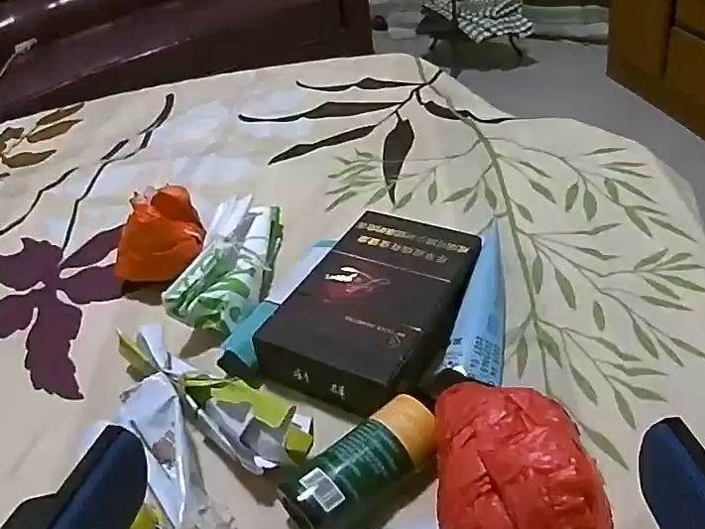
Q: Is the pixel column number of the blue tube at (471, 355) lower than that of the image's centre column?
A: no
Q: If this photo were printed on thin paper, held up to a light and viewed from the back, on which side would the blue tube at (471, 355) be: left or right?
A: left
